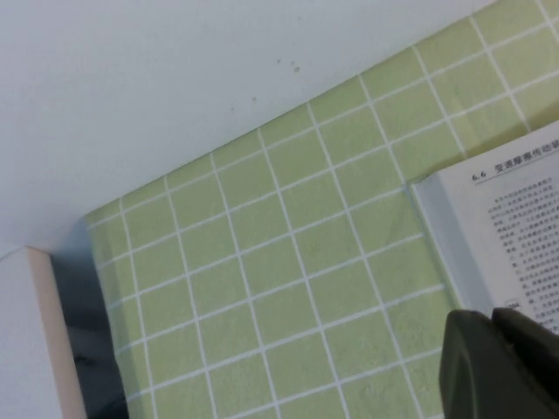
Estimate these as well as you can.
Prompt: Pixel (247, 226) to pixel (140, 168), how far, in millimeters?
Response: roughly 109 millimeters

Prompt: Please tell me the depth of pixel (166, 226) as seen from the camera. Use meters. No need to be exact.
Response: I'd estimate 0.47 meters.

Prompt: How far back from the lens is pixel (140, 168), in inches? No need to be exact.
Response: Its depth is about 18 inches.

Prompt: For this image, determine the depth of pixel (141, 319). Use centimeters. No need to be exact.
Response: Estimated at 44 centimeters.

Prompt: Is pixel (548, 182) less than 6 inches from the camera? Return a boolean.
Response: false

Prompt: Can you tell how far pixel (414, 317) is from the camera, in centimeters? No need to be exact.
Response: Roughly 37 centimeters.

